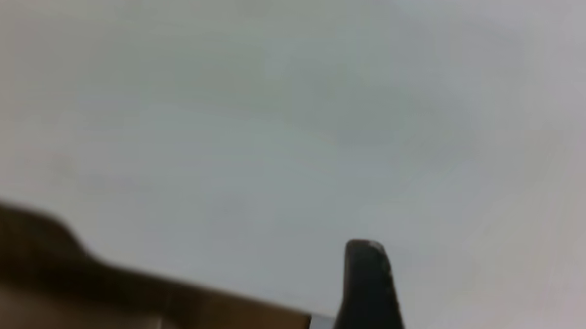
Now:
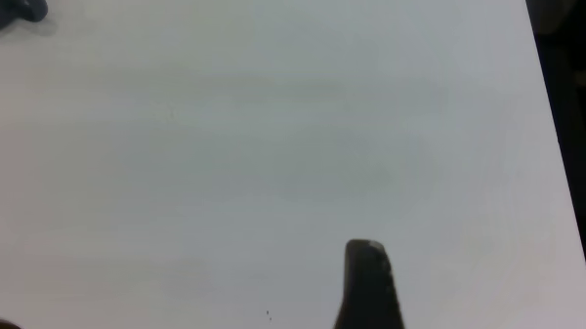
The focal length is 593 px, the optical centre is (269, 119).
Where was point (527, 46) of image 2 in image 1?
out of view
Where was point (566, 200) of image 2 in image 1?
out of view
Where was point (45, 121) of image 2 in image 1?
[126, 30]
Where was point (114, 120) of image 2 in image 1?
[191, 42]
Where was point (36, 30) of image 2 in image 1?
out of view
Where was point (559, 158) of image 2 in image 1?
out of view
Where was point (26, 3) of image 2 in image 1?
out of view
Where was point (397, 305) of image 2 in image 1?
on the gripper
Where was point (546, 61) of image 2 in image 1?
out of view
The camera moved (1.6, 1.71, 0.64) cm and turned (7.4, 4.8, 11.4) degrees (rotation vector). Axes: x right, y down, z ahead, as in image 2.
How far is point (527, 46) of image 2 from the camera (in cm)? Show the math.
Same point in image 1: out of view, so can't triangulate
Estimated depth ≈ 57.9 cm
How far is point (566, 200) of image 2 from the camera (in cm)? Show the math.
Same point in image 1: out of view, so can't triangulate
Estimated depth ≈ 50.3 cm
